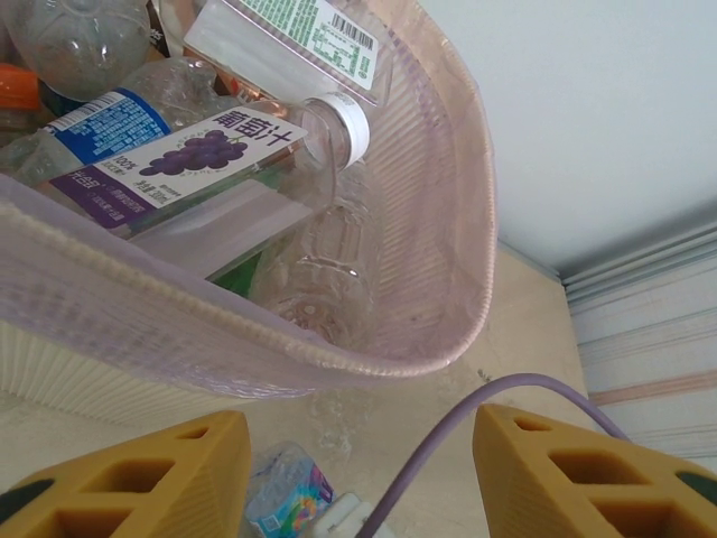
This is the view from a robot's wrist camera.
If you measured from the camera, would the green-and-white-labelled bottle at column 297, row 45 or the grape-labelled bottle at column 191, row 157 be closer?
That would be the grape-labelled bottle.
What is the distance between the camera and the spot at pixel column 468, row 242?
Roughly 20.9 centimetres from the viewpoint.
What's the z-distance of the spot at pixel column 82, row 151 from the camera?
Its depth is about 18.9 centimetres.
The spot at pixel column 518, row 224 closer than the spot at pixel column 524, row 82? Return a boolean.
false
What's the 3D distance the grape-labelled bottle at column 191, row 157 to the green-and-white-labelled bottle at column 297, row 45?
Close to 9.4 centimetres.
